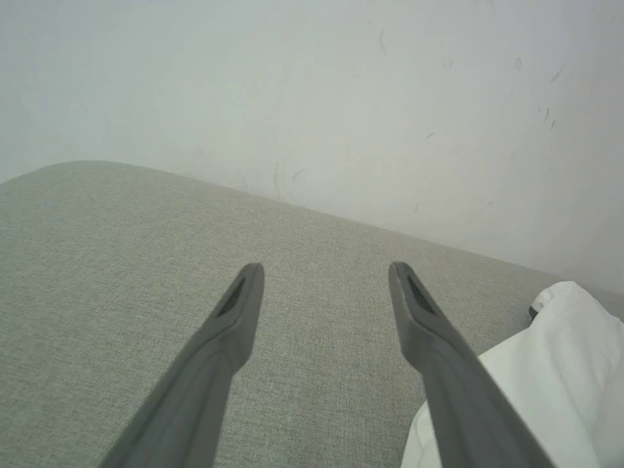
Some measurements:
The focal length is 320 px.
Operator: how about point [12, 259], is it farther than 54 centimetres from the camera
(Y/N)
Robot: N
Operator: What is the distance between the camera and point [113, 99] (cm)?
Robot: ~55.1 centimetres
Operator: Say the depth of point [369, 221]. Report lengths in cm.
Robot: ~60.7 centimetres
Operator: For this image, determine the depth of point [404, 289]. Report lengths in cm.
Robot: ~9.1 centimetres
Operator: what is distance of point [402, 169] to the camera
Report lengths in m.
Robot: ~0.546 metres
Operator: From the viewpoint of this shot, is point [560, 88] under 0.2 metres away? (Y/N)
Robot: N
